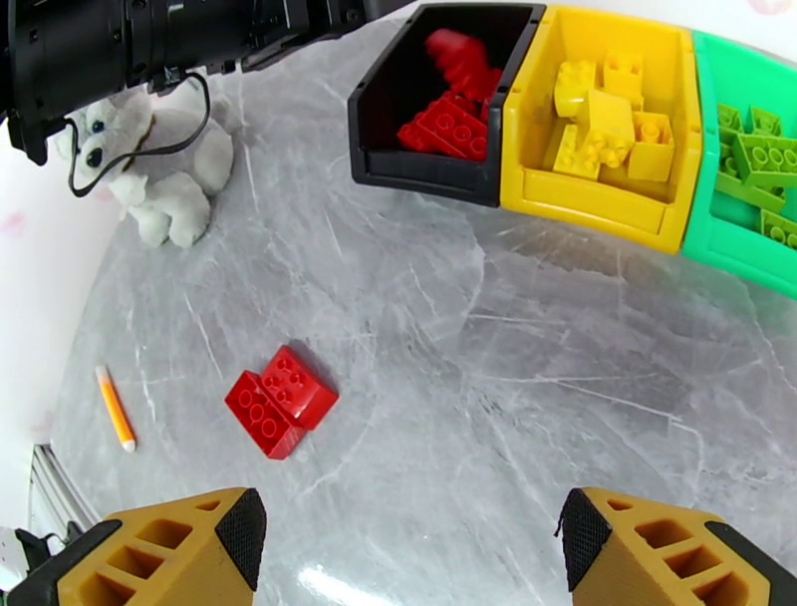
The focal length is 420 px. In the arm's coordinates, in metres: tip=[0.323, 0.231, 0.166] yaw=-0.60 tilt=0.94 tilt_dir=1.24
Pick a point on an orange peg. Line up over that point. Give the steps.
Orange peg: at (115, 407)
Where the gripper would land: (504, 492)
Error right in the image ≈ -0.396 m
Error up in the image ≈ 0.056 m
Image right, in the arm's axes = (cos(yaw), sin(yaw)) = (cos(-0.60), sin(-0.60)) = (0.825, -0.565)
Image up, in the arm's axes = (-sin(yaw), cos(yaw)) = (0.565, 0.825)
Move = error right × image right + error up × image up = -0.396 × (0.825, -0.565) + 0.056 × (0.565, 0.825) = (-0.295, 0.270) m
Target = tip + move = (0.323, 0.231) + (-0.295, 0.270) = (0.028, 0.501) m
Distance to move = √((-0.295)² + 0.270²) = 0.400 m
Already lined up (within 0.02 m)? 0.400 ≥ 0.02, so no
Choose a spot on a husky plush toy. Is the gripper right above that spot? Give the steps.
Husky plush toy: at (159, 169)
Where the gripper would land: (504, 492)
Error right in the image ≈ -0.287 m
Error up in the image ≈ 0.273 m
Image right, in the arm's axes = (cos(yaw), sin(yaw)) = (cos(-0.60), sin(-0.60)) = (0.825, -0.565)
Image up, in the arm's axes = (-sin(yaw), cos(yaw)) = (0.565, 0.825)
Move = error right × image right + error up × image up = -0.287 × (0.825, -0.565) + 0.273 × (0.565, 0.825) = (-0.083, 0.387) m
Target = tip + move = (0.323, 0.231) + (-0.083, 0.387) = (0.240, 0.618) m
Distance to move = √((-0.083)² + 0.387²) = 0.396 m
Lined up (within 0.02 m)? 0.396 ≥ 0.02, so no
